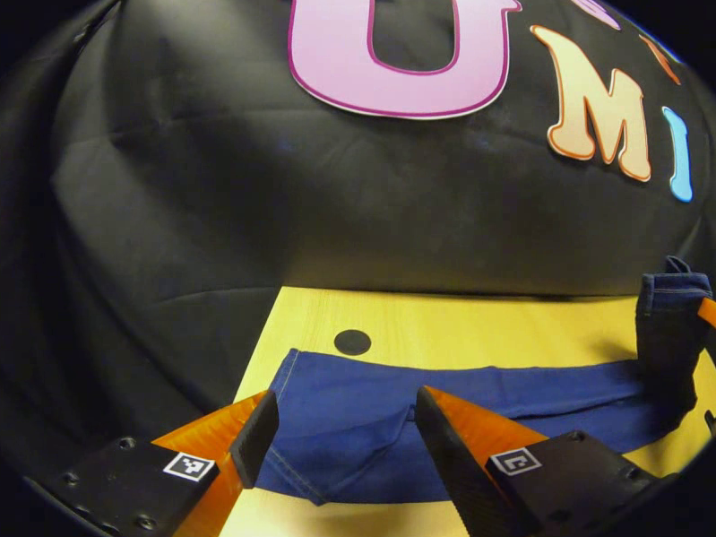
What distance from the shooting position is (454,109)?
0.297 m

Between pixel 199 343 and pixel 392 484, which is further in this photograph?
pixel 199 343

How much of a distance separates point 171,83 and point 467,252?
21.23 inches

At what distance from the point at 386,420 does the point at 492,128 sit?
1.398ft

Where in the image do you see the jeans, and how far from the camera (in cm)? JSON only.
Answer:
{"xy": [381, 400], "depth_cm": 30.7}

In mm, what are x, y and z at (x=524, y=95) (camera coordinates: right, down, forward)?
(229, -267, 271)

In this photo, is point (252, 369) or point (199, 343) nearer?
point (252, 369)

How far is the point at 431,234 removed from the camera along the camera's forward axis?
1.352 feet

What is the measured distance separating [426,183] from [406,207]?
0.048 m

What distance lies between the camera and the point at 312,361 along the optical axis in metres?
0.363

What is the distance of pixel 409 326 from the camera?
440 mm

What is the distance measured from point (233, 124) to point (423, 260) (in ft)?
1.185

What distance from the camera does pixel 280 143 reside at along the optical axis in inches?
13.16

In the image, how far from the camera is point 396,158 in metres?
0.345

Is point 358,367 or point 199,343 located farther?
point 199,343

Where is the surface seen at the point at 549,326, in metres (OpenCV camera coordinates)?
(0.347, 0.115, 0.424)

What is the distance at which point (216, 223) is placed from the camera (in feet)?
1.322

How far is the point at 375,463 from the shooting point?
0.219 m
